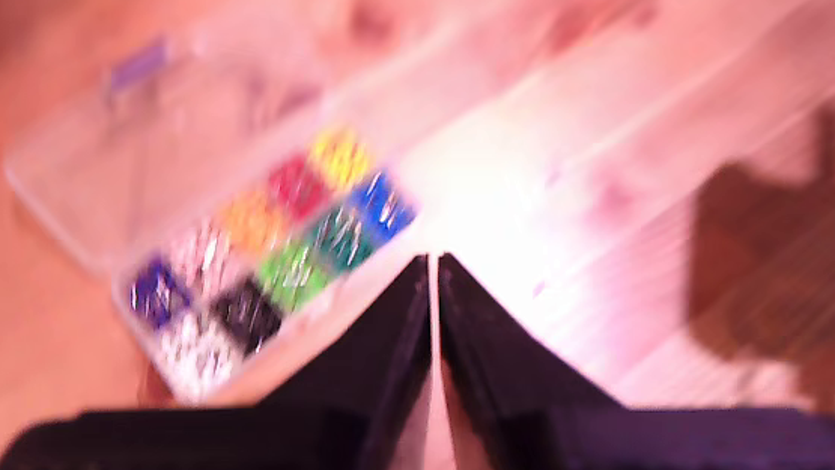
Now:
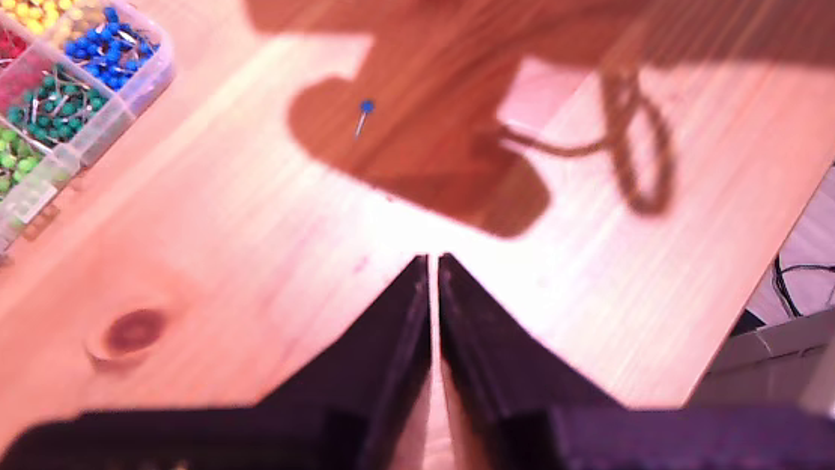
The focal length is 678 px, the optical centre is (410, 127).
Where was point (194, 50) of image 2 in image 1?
[429, 212]
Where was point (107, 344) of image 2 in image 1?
hidden
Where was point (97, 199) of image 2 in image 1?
[347, 308]
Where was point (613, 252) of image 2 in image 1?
hidden
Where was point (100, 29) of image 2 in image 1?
[372, 184]
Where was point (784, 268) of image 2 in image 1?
hidden
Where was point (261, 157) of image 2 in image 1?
hidden
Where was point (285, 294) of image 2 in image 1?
hidden
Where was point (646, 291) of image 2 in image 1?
out of view
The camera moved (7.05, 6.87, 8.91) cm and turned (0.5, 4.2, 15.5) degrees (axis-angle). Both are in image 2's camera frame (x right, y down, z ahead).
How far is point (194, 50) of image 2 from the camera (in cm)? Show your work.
Match in image 1: (429, 212)
Lens distortion: small
Without the rotation = (429, 212) rotated by (-0.5, -4.2, -15.5) degrees = (403, 216)
Disparity in x = 403 − 194 = 209 px
Pixels from centre = 403 − 410 = -7 px
Depth = (focal length × move right − pixels from centre × move ahead) ÷ disparity = (678 × 7.05 − (-7) × 8.91) ÷ 209 = (4779.9 − (-62.37)) ÷ 209 = 4842.27 ÷ 209 = 23.2 cm
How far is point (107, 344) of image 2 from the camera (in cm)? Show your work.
Match in image 1: hidden, so can't triangulate
Estimated depth ≈ 19.9 cm
